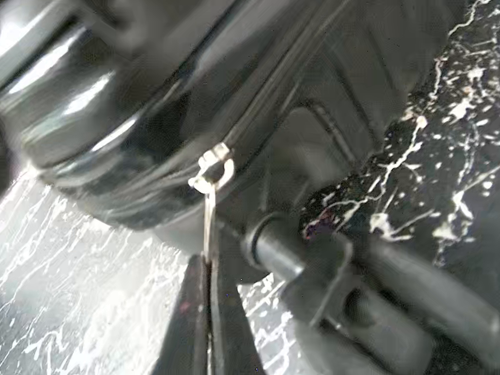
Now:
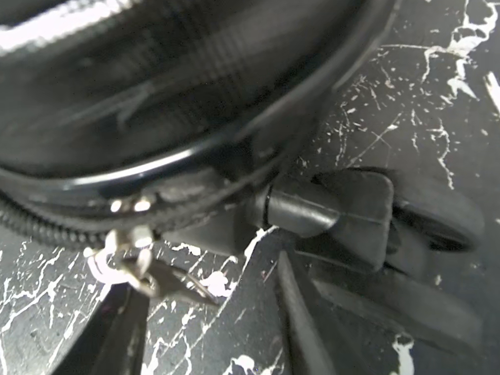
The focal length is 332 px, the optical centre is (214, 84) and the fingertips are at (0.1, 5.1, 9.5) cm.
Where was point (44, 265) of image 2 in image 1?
[178, 252]
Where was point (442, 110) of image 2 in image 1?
out of view
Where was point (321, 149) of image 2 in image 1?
[441, 164]
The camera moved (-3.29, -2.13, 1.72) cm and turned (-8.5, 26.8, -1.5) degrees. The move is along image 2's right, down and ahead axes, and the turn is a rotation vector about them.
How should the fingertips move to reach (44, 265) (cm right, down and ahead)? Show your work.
Same point in image 1: (178, 252)
Lens distortion: small
Without the rotation = (178, 252) rotated by (8.5, -26.8, 1.5) degrees = (3, 214)
Shift in y = 214 - 265 = -51 px
Pixels from centre = 214 - 84 = 130 px
Depth = (focal length * move down - pixels from centre * move ahead) / shift = (332 * (-2.13) - 130 * 1.72) / (-51) = (-707.16 - 223.6) / (-51) = -930.76 / (-51) = 18.3 cm
Right of the camera ≈ -9.3 cm
Down from the camera ≈ 9.3 cm
Offset = (right, down, depth) - fingertips = (-9.3, 9.3, 18.3) - (0.1, 5.1, 9.5) = (-9.4, 4.2, 8.8) cm
Between the fingers? no
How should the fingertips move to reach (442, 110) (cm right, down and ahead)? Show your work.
Same point in image 1: out of view, so can't triangulate
Estimated depth ≈ 16.9 cm
Right of the camera ≈ 11.7 cm
Down from the camera ≈ 1.2 cm
Offset = (right, down, depth) - fingertips = (11.7, 1.2, 16.9) - (0.1, 5.1, 9.5) = (11.6, -3.9, 7.4) cm
Between the fingers? no
